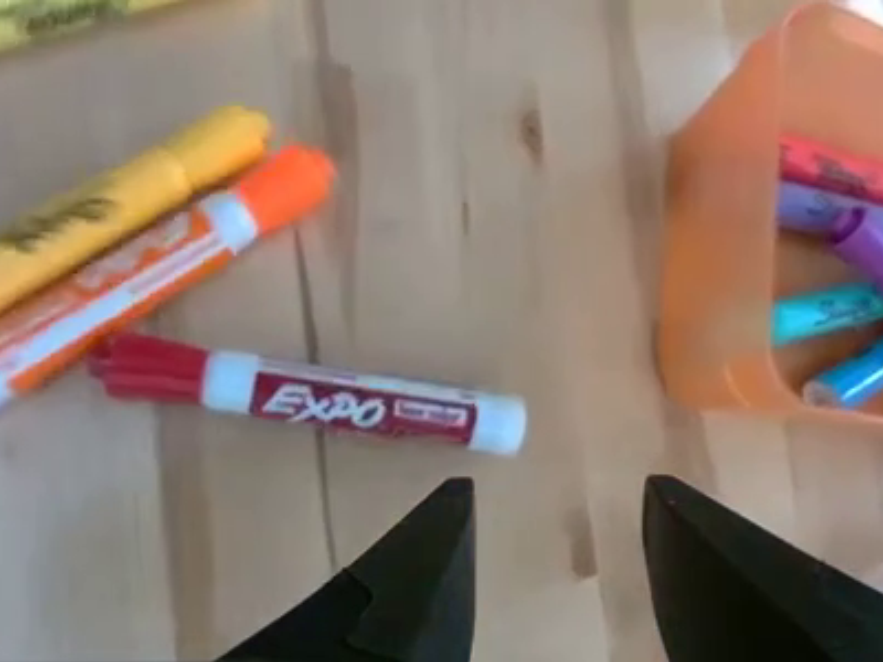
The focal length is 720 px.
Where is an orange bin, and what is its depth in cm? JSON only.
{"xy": [835, 80], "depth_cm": 24.3}
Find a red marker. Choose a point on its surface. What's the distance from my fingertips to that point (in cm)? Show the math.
Where the fingertips would meet: at (575, 513), depth ~ 10.9 cm
Red marker: at (149, 367), depth ~ 18.8 cm
Forward = object depth - fingertip depth = 18.8 - 10.9 = 7.9 cm
Right of the fingertips ~ -10.4 cm
Down from the fingertips ~ -2.5 cm
Total distance = sqrt(forward**2 + right**2 + down**2) = sqrt(7.9**2 + (-10.4)**2 + (-2.5)**2) = 13.3 cm
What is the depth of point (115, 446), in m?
0.195
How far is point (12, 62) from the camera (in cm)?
19.5
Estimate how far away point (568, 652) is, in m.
0.237
